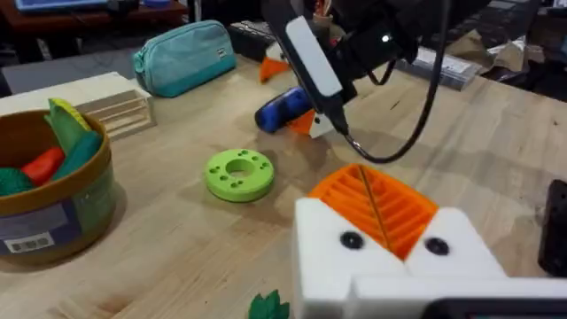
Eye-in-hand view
Operator: How far from the camera would you say pixel (151, 276) is in m? Round it.
Robot: The camera is 0.31 m from pixel (151, 276).
Operator: How far from the camera would you say pixel (427, 124) is in m? Round it.
Robot: The camera is 0.60 m from pixel (427, 124).
Operator: How far from the camera would you say pixel (191, 85) is in m? Round it.
Robot: The camera is 0.61 m from pixel (191, 85).
Operator: How far from the camera would you say pixel (111, 184) is in m? Round it.
Robot: The camera is 0.32 m from pixel (111, 184).
Operator: How far from the camera would you say pixel (114, 31) is in m? Round it.
Robot: The camera is 1.54 m from pixel (114, 31).
Operator: How far from the camera would you say pixel (181, 250) is in m? Round it.
Robot: The camera is 0.33 m from pixel (181, 250).
